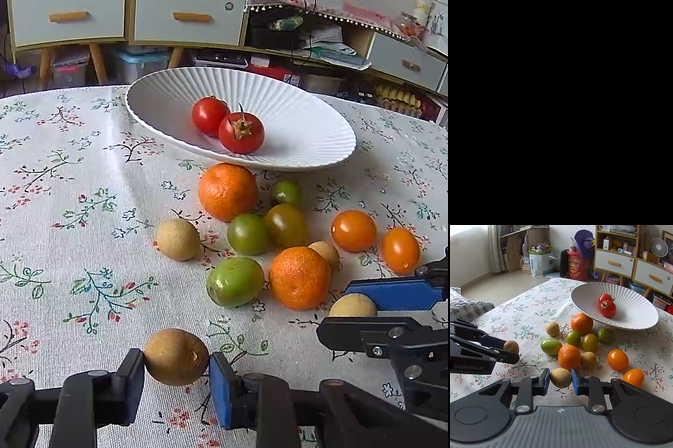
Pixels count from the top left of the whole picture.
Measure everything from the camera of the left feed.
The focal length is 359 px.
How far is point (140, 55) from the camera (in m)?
1.065
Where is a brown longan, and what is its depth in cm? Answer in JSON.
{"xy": [176, 357], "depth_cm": 14.3}
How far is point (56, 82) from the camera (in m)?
1.073
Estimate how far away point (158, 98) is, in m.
0.308
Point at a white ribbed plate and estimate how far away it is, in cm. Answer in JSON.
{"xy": [306, 126], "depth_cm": 31.2}
